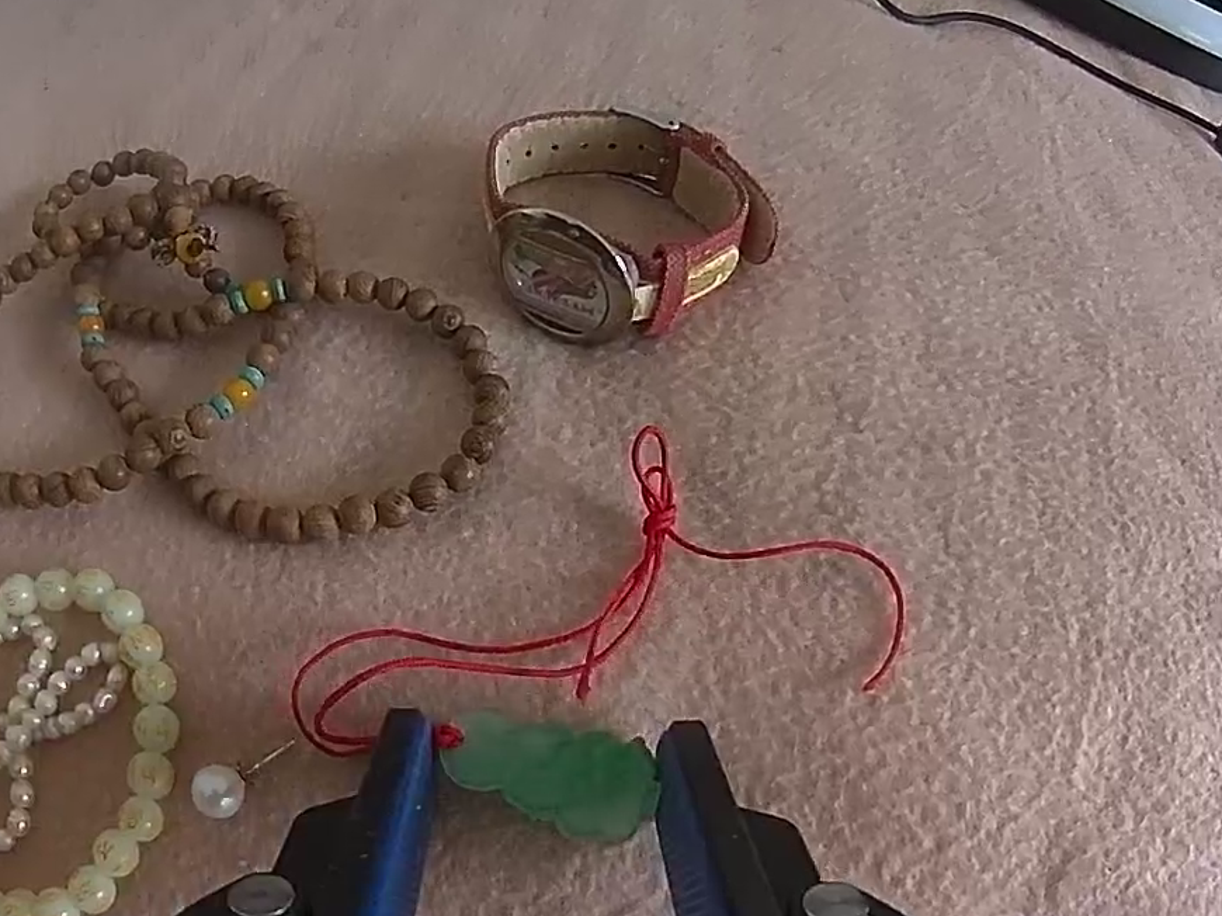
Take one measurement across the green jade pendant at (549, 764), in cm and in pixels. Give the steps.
Real span ≈ 1.5 cm
Edges: (542, 823), (555, 721)
Span in the image = √((555 - 542)² + (823 - 721)²) = 103 px
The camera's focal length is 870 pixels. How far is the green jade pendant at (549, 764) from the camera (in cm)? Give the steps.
Depth = focal length × real span / span in the image = 870 × 1.5 / 103 = 12.7 cm
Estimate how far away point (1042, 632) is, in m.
0.137
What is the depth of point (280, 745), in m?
0.129
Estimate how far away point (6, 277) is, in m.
0.166
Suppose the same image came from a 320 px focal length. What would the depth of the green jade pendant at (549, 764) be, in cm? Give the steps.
Depth = focal length × real span / span in the image = 320 × 1.5 / 103 = 4.7 cm
